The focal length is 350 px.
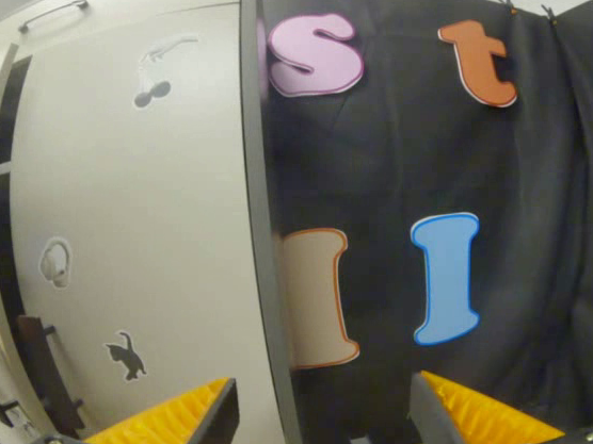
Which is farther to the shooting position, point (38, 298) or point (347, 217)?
point (347, 217)

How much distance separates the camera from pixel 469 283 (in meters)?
0.621

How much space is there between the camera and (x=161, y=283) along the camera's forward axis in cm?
26.5

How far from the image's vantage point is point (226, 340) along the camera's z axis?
26.6 cm

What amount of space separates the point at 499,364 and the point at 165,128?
84.8 centimetres

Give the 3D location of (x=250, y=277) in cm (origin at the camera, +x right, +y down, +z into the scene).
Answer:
(-3.7, 5.0, 26.8)

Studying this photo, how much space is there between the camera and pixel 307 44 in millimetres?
593

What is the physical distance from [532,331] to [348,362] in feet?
1.491

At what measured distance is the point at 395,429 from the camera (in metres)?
0.640

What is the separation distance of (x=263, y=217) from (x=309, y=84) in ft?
1.420

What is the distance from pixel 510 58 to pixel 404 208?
0.491 m

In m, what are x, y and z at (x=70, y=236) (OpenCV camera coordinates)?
(-0.205, 0.012, 0.262)

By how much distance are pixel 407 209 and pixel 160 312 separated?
48.1cm

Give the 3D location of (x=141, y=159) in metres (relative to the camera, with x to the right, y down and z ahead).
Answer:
(-0.132, -0.062, 0.267)

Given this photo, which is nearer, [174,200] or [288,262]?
[174,200]

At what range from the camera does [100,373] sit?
10.25 inches

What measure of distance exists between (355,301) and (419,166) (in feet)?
1.021

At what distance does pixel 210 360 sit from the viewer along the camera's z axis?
26.5 cm

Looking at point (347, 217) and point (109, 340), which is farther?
point (347, 217)

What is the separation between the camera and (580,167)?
0.565 metres

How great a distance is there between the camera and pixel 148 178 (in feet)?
0.874
